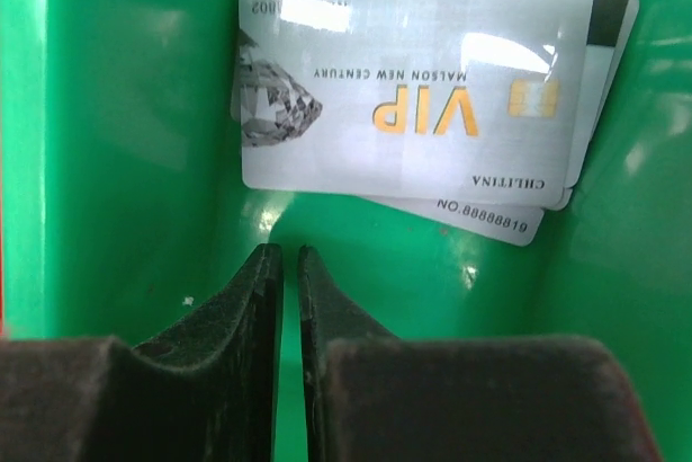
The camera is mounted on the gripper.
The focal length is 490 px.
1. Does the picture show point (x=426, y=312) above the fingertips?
no
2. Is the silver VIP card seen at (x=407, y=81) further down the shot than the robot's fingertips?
no
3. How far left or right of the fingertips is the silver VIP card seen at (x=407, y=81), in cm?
right 3.1cm
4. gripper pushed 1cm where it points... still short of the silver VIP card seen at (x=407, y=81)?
yes
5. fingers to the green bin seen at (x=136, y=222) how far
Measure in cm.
~5.7cm
